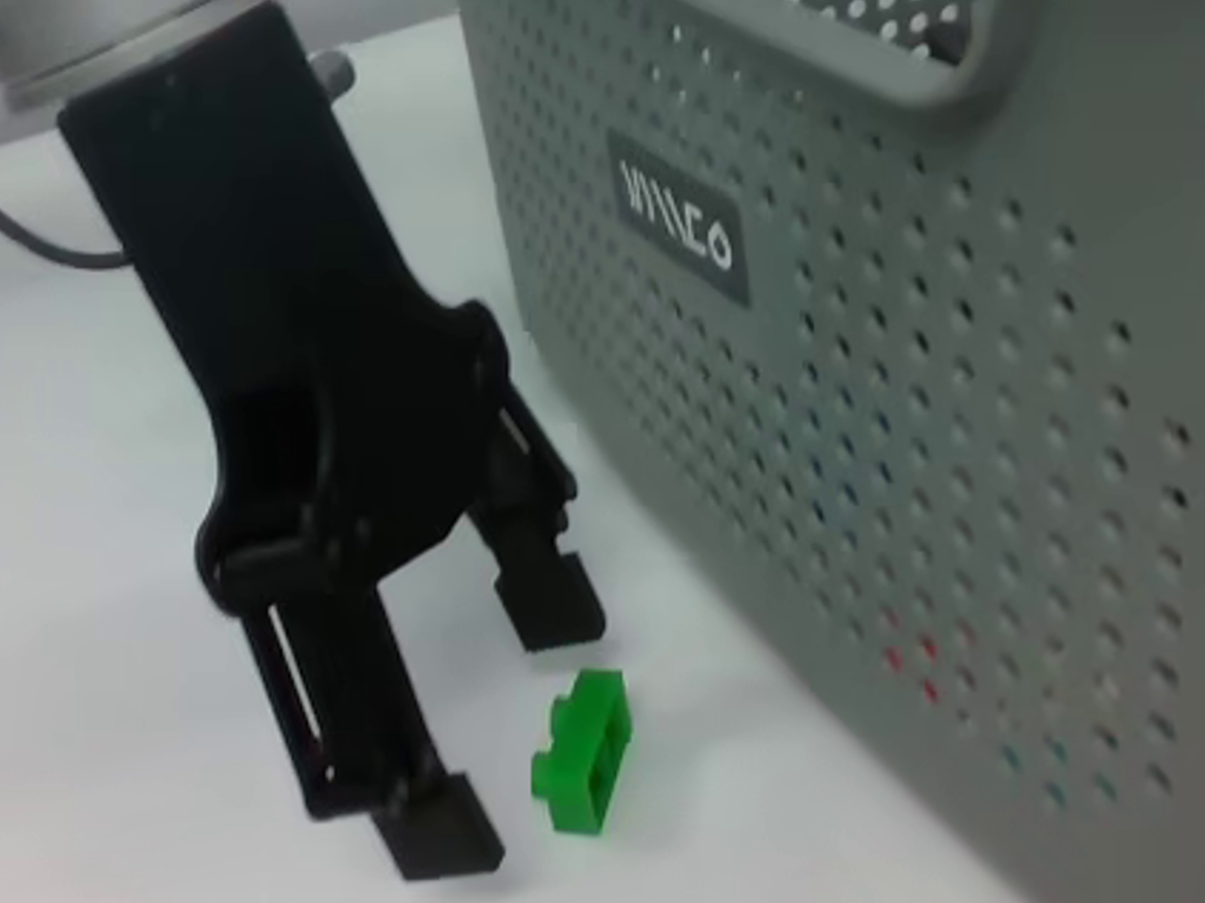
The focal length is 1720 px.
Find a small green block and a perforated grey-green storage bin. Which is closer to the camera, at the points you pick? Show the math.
Small green block: at (581, 750), depth ≈ 33.8 cm
Perforated grey-green storage bin: at (955, 390), depth ≈ 26.0 cm
Compare the depths: 26.0 < 33.8
Closer: perforated grey-green storage bin
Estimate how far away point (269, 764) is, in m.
0.371
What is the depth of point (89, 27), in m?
0.258
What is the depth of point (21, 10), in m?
0.259
